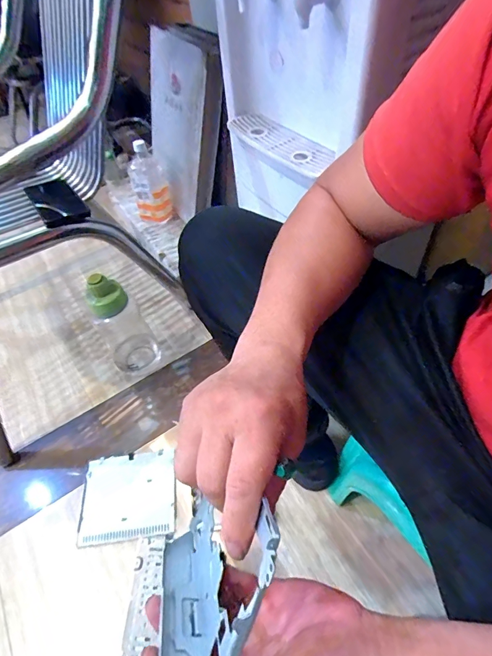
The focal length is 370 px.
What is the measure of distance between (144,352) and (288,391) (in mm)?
705

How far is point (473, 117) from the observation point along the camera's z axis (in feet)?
0.712

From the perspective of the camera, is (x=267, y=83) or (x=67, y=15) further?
(x=67, y=15)

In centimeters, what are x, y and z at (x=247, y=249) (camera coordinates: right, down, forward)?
(0.2, -10.6, 50.0)

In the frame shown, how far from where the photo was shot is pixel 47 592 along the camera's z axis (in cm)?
65.8

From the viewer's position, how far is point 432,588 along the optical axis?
0.574 m

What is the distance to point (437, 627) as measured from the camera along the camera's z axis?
0.240 meters

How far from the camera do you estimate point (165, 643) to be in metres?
0.244

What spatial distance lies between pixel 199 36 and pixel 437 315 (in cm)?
114.4

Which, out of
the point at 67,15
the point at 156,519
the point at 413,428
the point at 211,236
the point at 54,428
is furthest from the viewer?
the point at 67,15

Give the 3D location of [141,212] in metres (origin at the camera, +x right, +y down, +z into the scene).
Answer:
(-0.310, -0.344, 1.110)

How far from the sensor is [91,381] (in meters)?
0.883

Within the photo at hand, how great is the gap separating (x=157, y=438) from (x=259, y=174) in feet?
1.824

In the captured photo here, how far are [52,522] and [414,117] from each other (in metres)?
0.843

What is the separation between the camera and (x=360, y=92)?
15.62 inches

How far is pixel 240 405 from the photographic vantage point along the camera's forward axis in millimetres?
223

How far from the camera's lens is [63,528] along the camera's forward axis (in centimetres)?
70.9

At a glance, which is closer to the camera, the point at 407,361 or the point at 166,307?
the point at 407,361

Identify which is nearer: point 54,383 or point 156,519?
point 156,519

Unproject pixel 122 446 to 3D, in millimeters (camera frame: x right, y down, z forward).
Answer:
(-256, 247, 775)

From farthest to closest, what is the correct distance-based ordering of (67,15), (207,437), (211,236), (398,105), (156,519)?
(67,15), (156,519), (211,236), (398,105), (207,437)

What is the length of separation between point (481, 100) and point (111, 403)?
822 millimetres

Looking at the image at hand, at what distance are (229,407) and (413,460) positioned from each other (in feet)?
0.745
